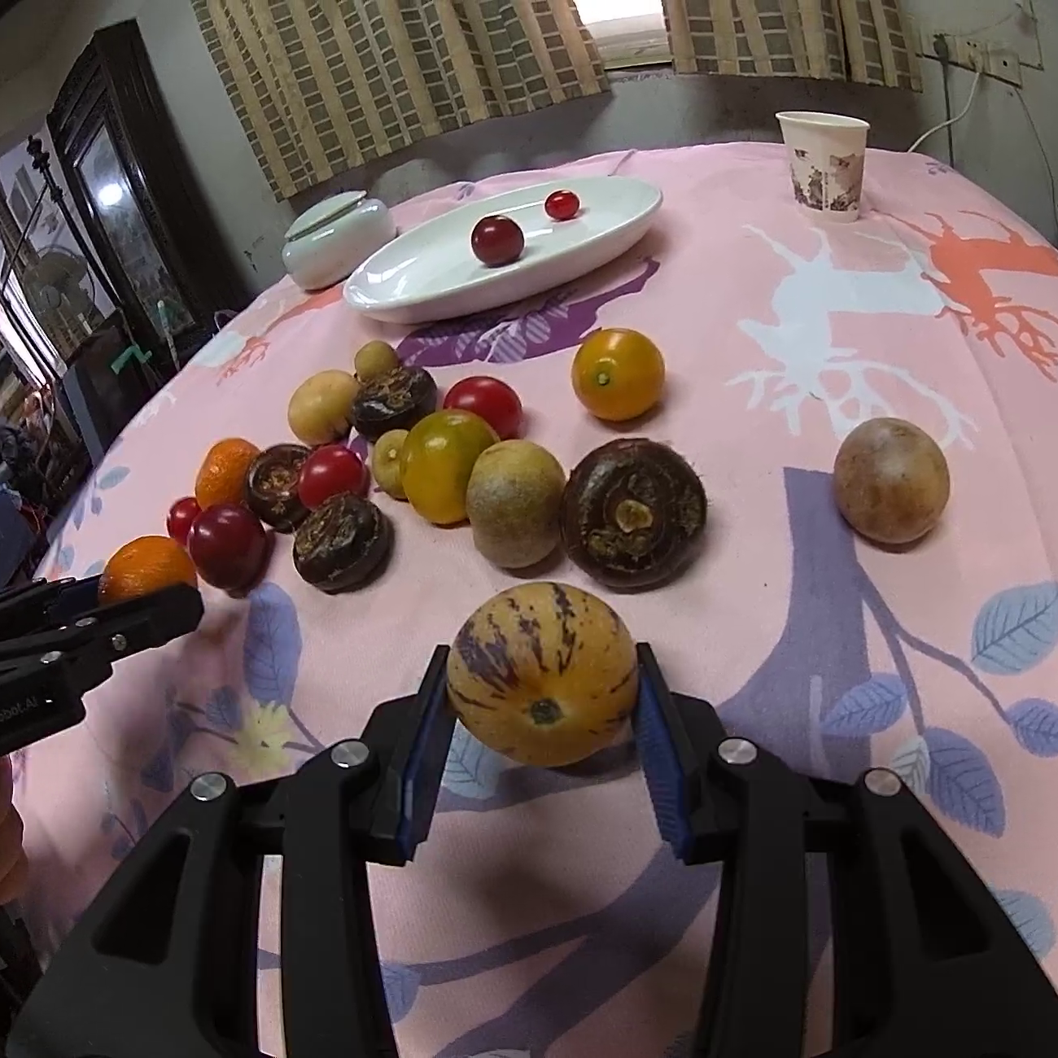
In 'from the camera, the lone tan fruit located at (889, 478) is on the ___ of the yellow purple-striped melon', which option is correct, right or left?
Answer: Right
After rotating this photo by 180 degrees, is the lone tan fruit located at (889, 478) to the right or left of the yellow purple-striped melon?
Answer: Left
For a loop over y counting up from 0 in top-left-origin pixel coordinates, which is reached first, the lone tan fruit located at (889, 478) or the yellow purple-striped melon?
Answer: The lone tan fruit
